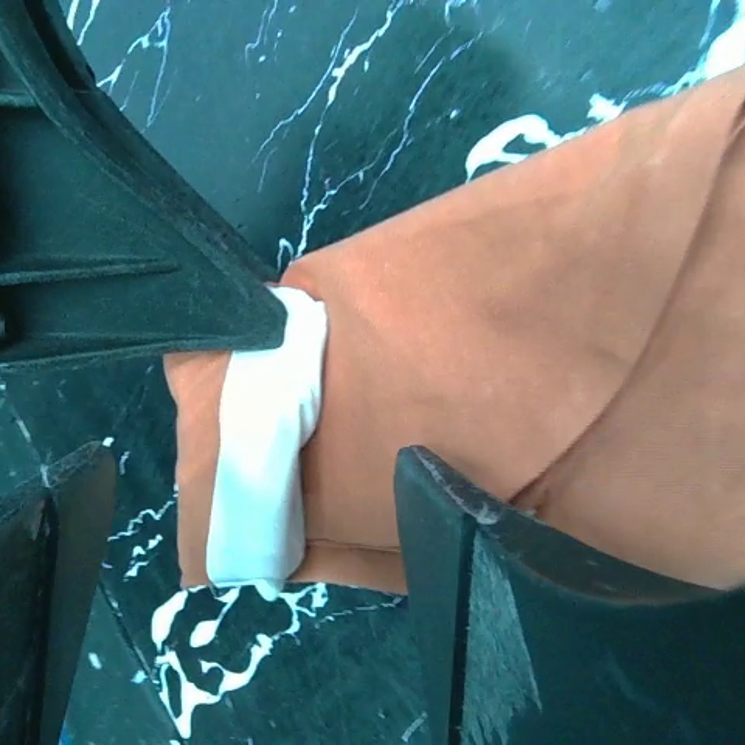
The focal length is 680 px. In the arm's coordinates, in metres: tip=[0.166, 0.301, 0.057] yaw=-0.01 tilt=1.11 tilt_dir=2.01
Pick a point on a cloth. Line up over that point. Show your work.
Cloth: pixel (640, 325)
Spot straight below the gripper: (349, 453)
Gap right in the image ~ 0.072 m
Gap up in the image ~ 0.026 m
Image right, in the arm's axes = (cos(yaw), sin(yaw)) = (cos(-0.01), sin(-0.01)) = (1.000, -0.010)
Image up, in the arm's axes = (-sin(yaw), cos(yaw)) = (0.010, 1.000)
Move = gap right * image right + gap up * image up = 0.072 * (1.000, -0.010) + 0.026 * (0.010, 1.000) = (0.072, 0.025) m
Goal = tip + move = (0.166, 0.301) + (0.072, 0.025) = (0.238, 0.326) m
Distance to move = sqrt(0.072**2 + 0.025**2) = 0.076 m
Lined up to begin with (within 0.02 m)? 0.076 >= 0.02, so no
